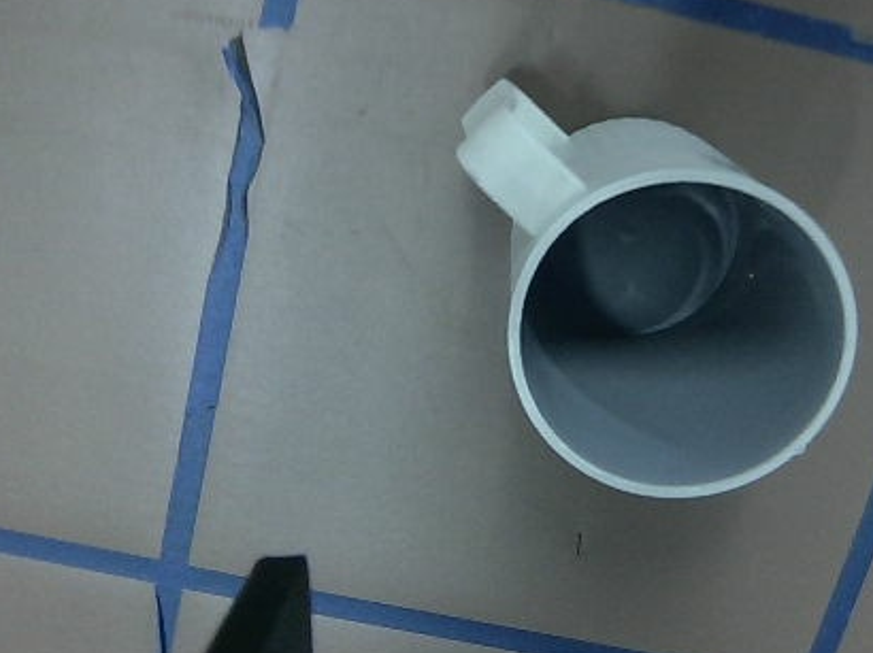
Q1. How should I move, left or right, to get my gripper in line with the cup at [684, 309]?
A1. Right.

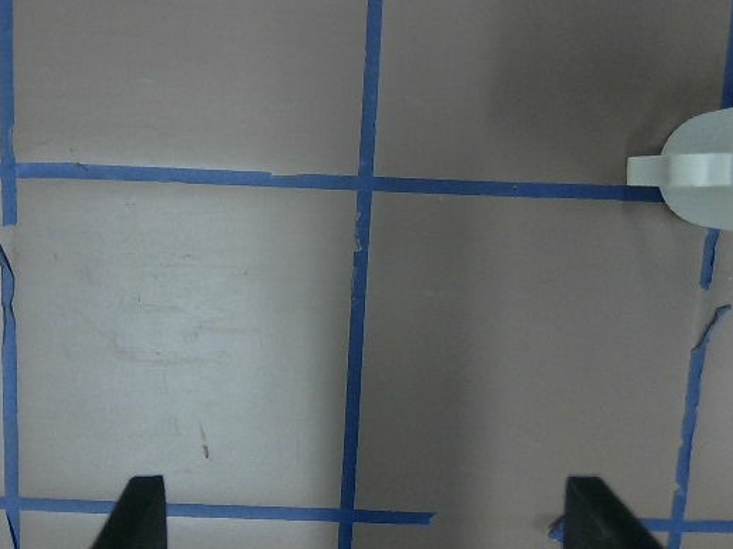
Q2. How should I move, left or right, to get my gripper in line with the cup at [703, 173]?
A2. Right.

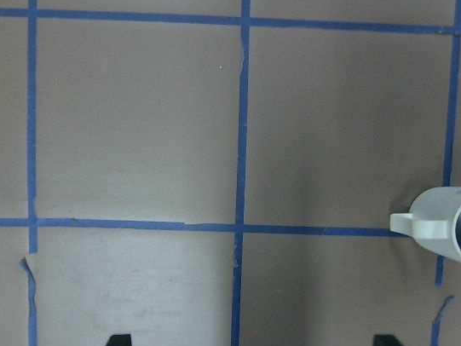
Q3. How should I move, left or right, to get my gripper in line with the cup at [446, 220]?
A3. Right.

